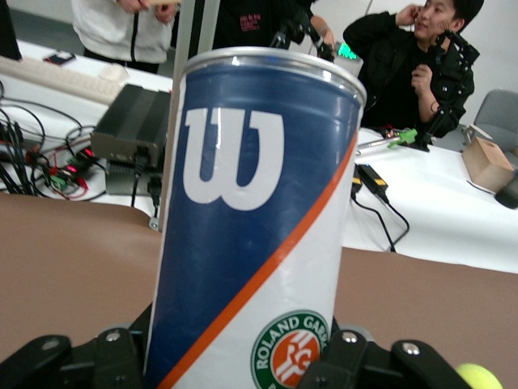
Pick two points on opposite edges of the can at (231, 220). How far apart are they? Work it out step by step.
True span ≈ 5.8 cm
Opposite edges: (168, 212), (340, 234)
Span in the image = √((340 - 168)² + (234 - 212)²) = 173 px
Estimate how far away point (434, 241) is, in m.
0.799
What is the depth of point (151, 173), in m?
0.618
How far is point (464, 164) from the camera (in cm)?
125.4
